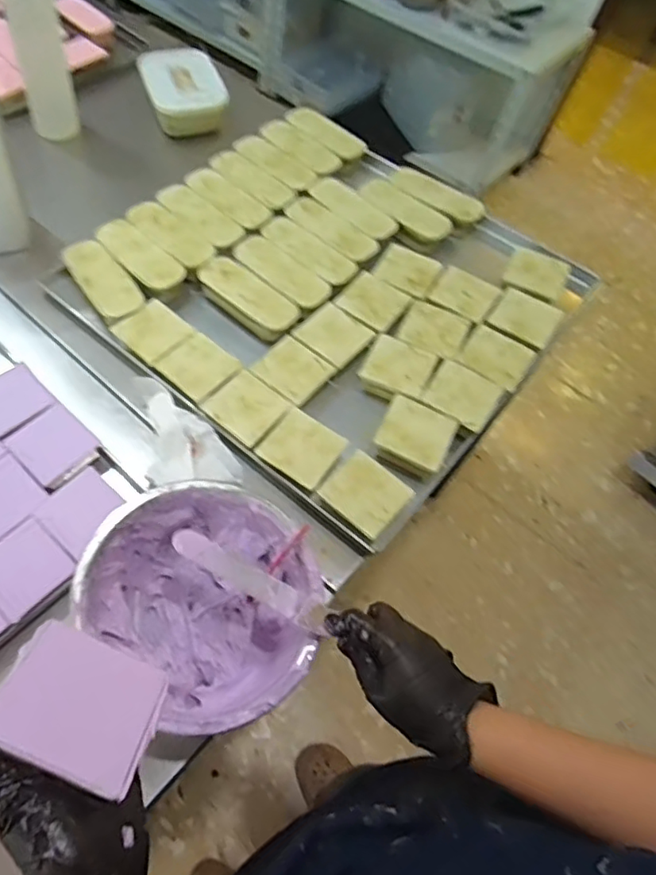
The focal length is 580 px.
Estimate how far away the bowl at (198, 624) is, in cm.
59.1
